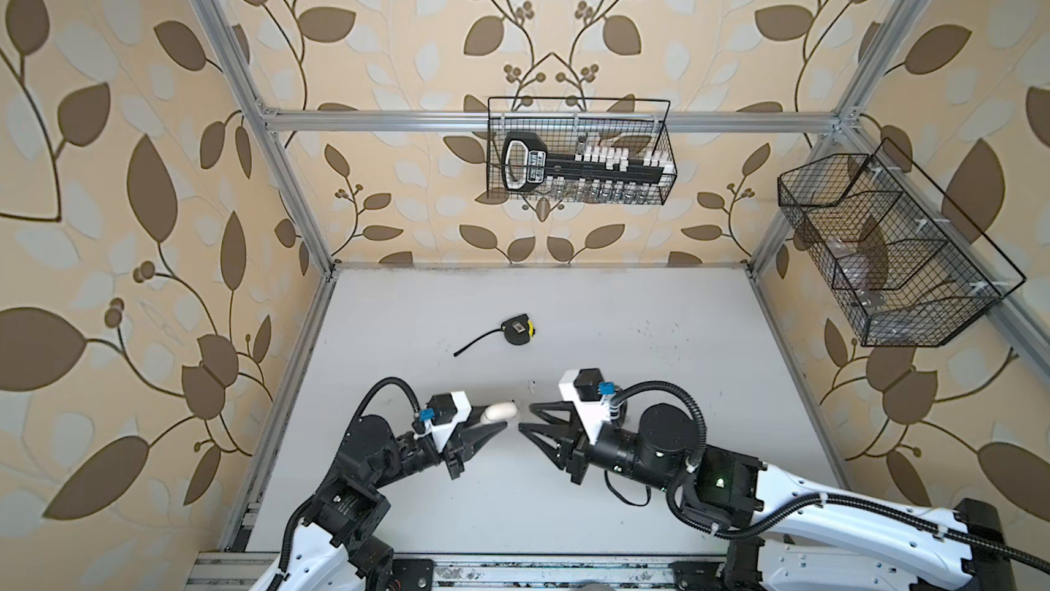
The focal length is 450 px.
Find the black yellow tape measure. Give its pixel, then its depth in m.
(518, 330), 1.051 m
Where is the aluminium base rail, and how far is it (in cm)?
(464, 586), 76.4 cm
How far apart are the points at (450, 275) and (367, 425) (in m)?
0.70
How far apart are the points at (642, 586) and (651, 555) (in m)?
0.05
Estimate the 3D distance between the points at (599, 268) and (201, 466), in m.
0.97
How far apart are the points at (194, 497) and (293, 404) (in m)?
0.25
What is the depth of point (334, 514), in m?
0.56
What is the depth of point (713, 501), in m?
0.50
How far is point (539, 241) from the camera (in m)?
1.20
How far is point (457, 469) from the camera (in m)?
0.64
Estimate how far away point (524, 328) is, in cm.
105.1
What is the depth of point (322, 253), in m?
1.21
